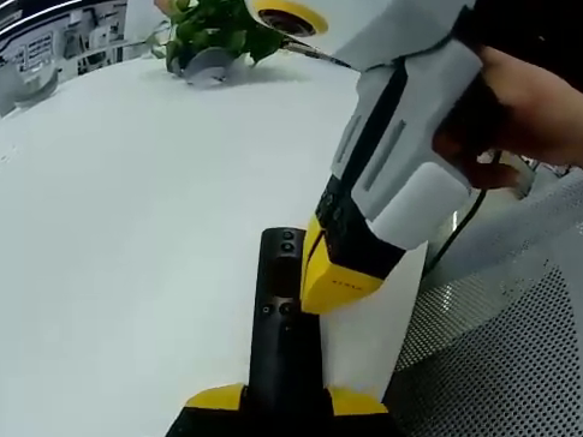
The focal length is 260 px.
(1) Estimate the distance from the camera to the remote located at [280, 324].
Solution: 11.2 cm
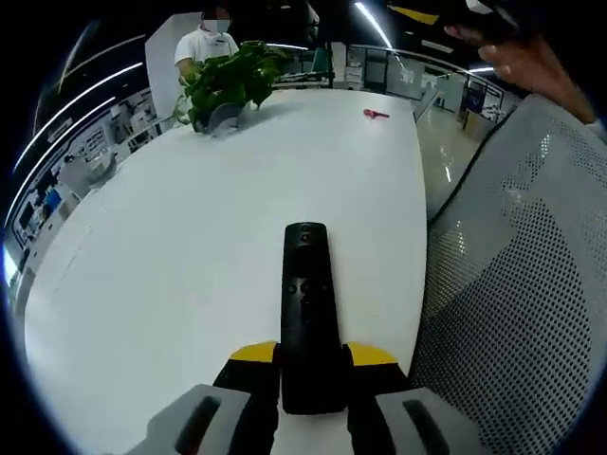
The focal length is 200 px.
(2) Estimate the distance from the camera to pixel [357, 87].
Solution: 434.6 cm
